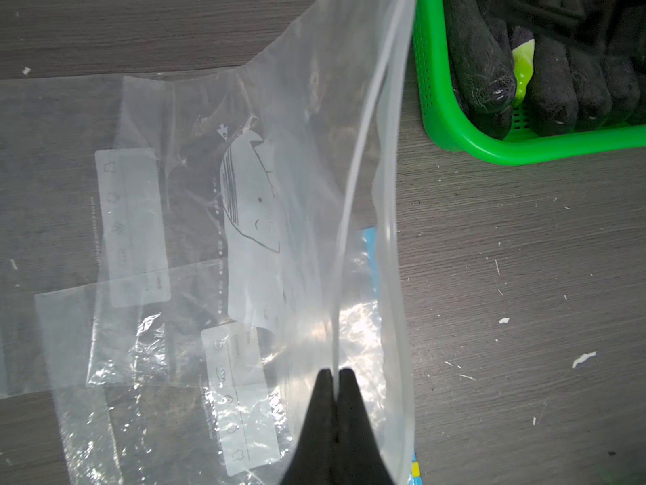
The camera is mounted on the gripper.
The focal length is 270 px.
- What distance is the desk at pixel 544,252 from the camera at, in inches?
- about 12.0 inches
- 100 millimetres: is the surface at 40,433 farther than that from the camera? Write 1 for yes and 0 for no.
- 1
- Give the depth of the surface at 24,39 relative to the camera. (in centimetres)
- about 24.7 centimetres
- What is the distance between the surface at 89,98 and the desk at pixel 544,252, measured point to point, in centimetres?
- about 49.3 centimetres
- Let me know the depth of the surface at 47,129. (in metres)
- about 0.250 metres
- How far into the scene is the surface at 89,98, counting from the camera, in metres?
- about 0.253 metres
